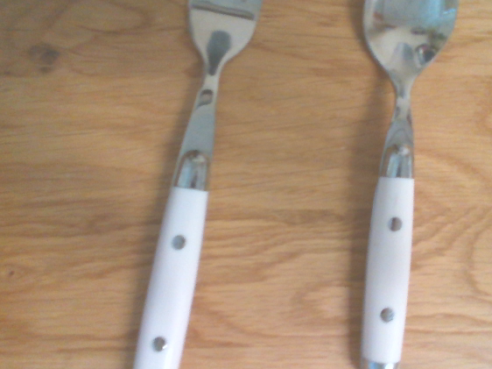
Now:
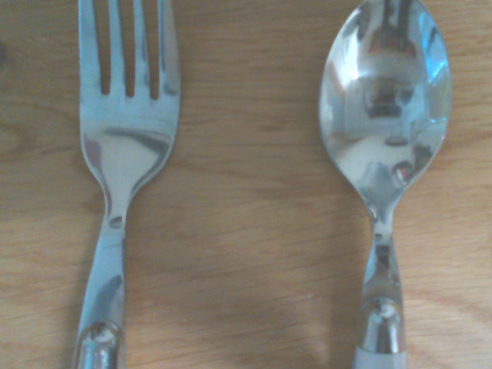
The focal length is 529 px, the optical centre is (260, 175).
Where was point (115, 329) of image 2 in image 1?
[206, 156]
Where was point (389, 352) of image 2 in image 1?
[404, 177]
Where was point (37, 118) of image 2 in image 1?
[153, 4]
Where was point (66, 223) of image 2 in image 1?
[171, 82]
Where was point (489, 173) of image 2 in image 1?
[478, 68]
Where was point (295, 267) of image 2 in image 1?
[334, 127]
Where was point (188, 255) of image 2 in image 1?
[257, 113]
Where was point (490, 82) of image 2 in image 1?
[483, 2]
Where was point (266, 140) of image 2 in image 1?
[319, 32]
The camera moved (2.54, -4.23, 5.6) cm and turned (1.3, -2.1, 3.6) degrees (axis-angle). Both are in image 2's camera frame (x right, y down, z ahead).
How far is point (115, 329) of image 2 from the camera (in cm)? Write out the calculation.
Match in image 1: (206, 156)
Lens distortion: small
Without the rotation = (206, 156) rotated by (-1.3, 2.1, -3.6) degrees = (225, 171)
Parallax in y = 171 - 329 = -158 px
Pixels from centre = 171 - 175 = -4 px
Depth = (focal length · move down - pixels from centre · move ahead) / parallax = (529 · (-4.23) - (-4) · 5.6) / (-158) = (-2237.67 - (-22.4)) / (-158) = -2215.27 / (-158) = 14.0 cm
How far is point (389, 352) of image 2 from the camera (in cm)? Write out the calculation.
Match in image 1: (404, 177)
Lens distortion: small
Without the rotation = (404, 177) rotated by (-1.3, 2.1, -3.6) degrees = (425, 179)
Parallax in y = 179 - 352 = -173 px
Pixels from centre = 179 - 175 = 4 px
Depth = (focal length · move down - pixels from centre · move ahead) / parallax = (529 · (-4.23) - 4 · 5.6) / (-173) = (-2237.67 - 22.4) / (-173) = -2260.07 / (-173) = 13.1 cm
